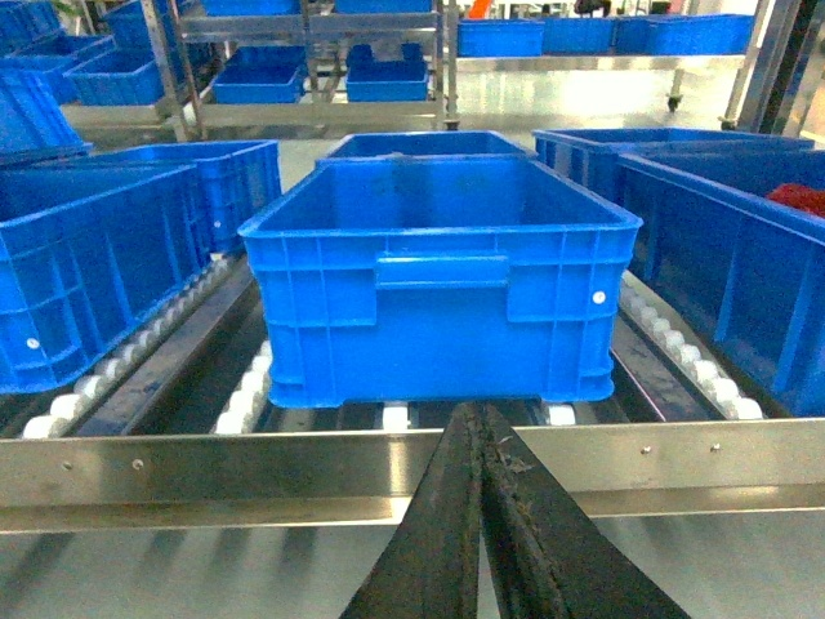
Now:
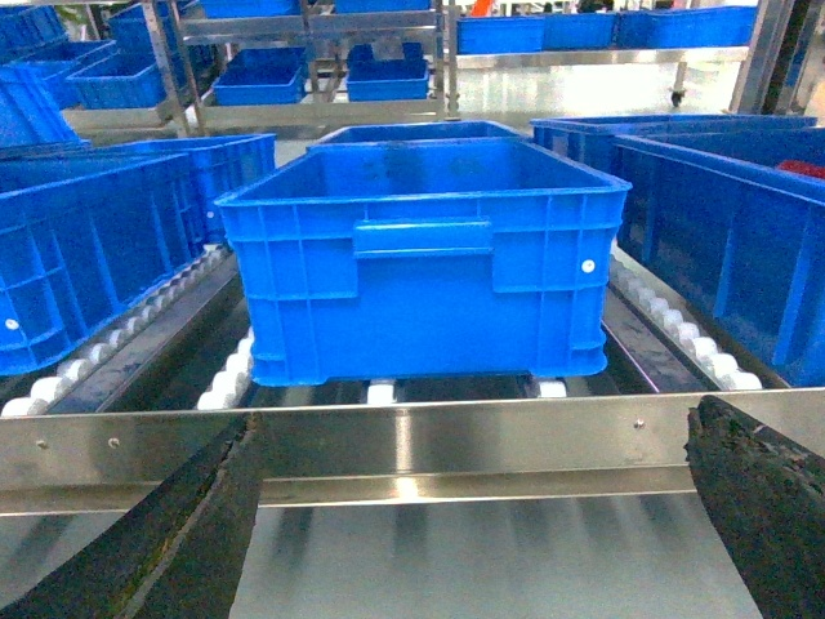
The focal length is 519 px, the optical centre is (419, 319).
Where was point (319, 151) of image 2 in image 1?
[328, 166]
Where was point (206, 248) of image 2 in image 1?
[213, 257]
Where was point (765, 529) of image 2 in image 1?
on the gripper
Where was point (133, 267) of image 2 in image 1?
[145, 281]
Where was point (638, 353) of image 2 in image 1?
[644, 379]
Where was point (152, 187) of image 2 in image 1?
[163, 200]
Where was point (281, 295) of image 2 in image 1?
[302, 322]
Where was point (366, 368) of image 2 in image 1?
[382, 391]
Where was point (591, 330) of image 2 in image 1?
[600, 358]
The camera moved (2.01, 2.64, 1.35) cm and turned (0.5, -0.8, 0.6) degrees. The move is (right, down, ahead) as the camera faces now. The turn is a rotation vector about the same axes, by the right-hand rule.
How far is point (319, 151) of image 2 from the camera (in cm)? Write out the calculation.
In image 1: (328, 166)
Lens distortion: small
With the camera's turn undone = (328, 166) rotated by (-0.5, 0.8, -0.6) degrees = (334, 172)
Shift in y = 172 - 151 = 21 px
Pixels from centre = 172 - 319 = -147 px
Depth = (focal length * move down - pixels from centre * move ahead) / shift = (519 * 2.64 - (-147) * 1.35) / 21 = (1370.16 - (-198.45)) / 21 = 1568.61 / 21 = 74.7 cm
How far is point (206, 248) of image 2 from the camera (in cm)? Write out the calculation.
In image 1: (213, 257)
Lens distortion: small
With the camera's turn undone = (213, 257) rotated by (-0.5, 0.8, -0.6) degrees = (221, 264)
Shift in y = 264 - 248 = 16 px
Pixels from centre = 264 - 319 = -55 px
Depth = (focal length * move down - pixels from centre * move ahead) / shift = (519 * 2.64 - (-55) * 1.35) / 16 = (1370.16 - (-74.25)) / 16 = 1444.41 / 16 = 90.3 cm
